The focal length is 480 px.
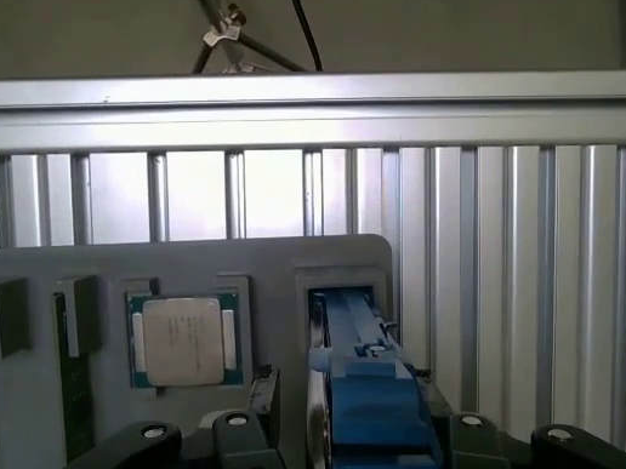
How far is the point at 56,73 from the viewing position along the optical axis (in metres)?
1.04

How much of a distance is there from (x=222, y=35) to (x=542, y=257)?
0.60m

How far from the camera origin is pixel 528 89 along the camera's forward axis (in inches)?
9.52

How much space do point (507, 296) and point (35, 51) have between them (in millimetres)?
1155

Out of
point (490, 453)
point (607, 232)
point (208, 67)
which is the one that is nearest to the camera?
point (490, 453)

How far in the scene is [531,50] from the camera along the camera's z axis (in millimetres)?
1042

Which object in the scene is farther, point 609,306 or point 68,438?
point 609,306

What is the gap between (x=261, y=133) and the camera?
241 mm

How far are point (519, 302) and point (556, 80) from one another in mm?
115

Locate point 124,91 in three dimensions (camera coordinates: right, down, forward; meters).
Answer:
(-0.095, -0.072, 0.238)

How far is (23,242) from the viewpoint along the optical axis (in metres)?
0.24

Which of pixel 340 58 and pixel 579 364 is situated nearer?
pixel 579 364

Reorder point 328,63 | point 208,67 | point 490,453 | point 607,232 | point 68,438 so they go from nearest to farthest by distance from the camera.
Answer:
1. point 490,453
2. point 68,438
3. point 607,232
4. point 208,67
5. point 328,63

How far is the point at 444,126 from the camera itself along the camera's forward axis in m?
0.24

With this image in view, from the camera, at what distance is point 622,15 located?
104.6 cm

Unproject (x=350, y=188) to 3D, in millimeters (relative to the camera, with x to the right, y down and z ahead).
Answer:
(19, -23, 243)

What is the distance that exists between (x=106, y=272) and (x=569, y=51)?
113.0cm

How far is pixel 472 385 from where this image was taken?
0.814ft

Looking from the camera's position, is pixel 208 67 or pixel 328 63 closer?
pixel 208 67

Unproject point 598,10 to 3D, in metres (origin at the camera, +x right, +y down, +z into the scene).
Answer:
(0.627, -0.492, 1.045)

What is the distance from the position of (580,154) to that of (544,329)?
0.09 metres

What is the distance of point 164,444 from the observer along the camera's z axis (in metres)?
0.09

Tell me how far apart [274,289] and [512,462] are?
0.504 feet
